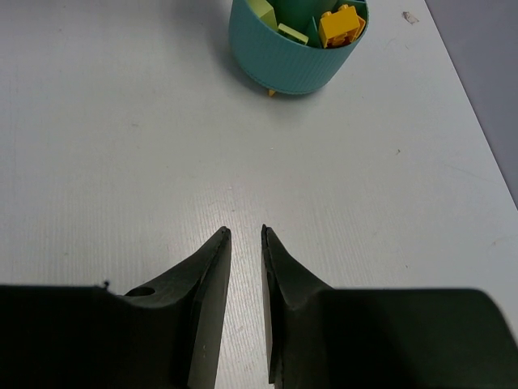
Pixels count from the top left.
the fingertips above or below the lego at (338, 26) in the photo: Below.
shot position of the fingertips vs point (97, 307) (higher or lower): Higher.
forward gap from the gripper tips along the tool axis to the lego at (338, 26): 0.220 metres.
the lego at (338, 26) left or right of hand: Right.
